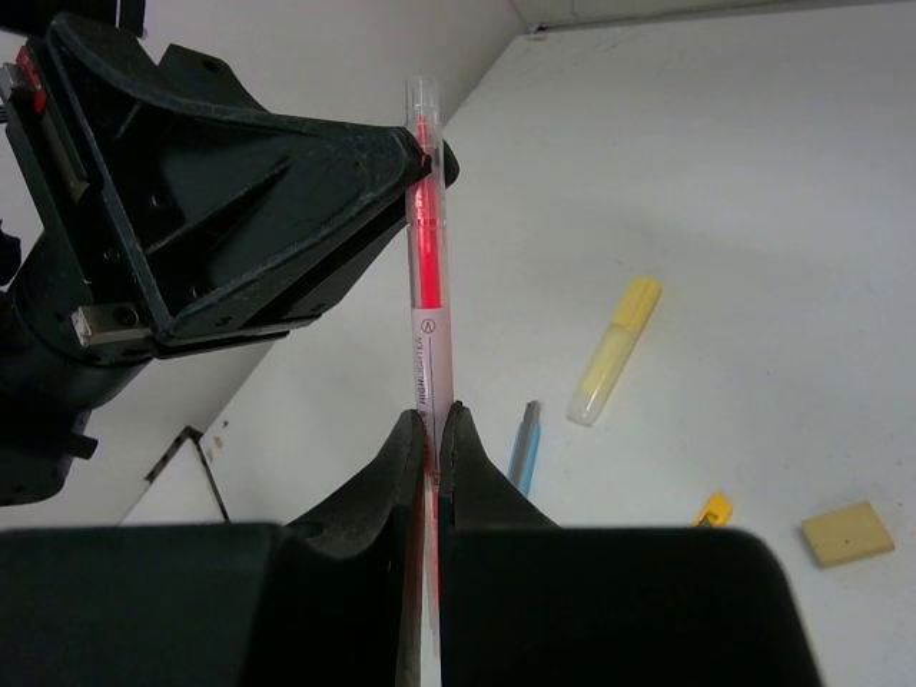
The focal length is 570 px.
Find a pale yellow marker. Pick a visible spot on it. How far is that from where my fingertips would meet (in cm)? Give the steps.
Where the fingertips would meet: pixel (440, 420), depth ≈ 14.9 cm
Pale yellow marker: pixel (644, 292), depth ≈ 41.1 cm
Ahead = object depth − fingertip depth = 41.1 − 14.9 = 26.2 cm
Right of the fingertips ≈ 13.9 cm
Down from the fingertips ≈ -5.9 cm
Distance = √(ahead² + right² + down²) = √(26.2² + 13.9² + (-5.9)²) = 30.2 cm
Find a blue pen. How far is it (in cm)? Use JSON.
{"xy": [530, 430], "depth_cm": 42.1}
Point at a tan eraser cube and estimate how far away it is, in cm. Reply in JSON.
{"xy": [848, 536], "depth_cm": 26.8}
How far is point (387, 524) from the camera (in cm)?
7.4
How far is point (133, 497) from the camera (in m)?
0.77
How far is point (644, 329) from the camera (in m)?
0.41
